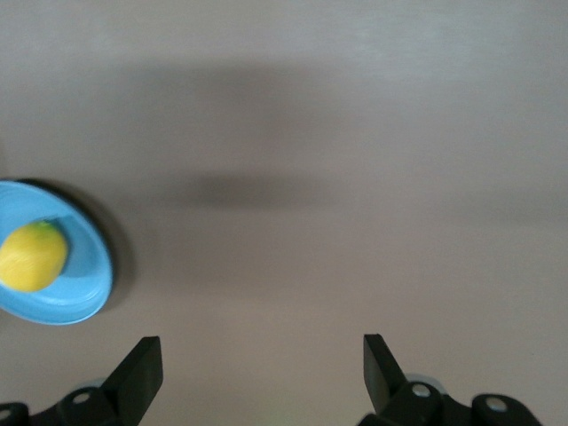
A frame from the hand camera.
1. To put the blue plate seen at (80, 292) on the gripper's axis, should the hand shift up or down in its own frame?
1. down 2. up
1.
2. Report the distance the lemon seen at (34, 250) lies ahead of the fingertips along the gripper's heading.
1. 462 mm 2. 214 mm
2.
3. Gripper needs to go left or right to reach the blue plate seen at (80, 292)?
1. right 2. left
2.
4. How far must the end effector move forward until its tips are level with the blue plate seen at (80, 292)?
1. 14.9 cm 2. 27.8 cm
2.
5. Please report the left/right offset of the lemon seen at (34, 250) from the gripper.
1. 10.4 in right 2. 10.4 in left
2.
